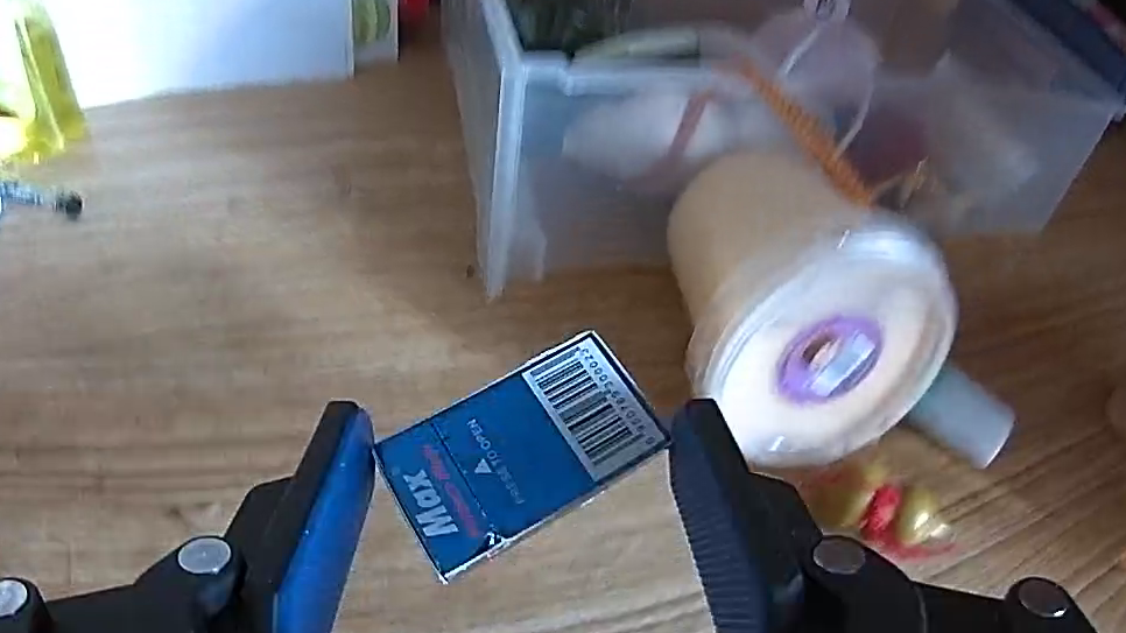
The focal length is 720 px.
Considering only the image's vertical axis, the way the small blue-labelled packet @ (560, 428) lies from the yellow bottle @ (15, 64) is down.
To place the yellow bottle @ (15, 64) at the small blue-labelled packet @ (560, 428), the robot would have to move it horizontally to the right in the image.
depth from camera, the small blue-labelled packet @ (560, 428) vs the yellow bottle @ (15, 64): closer
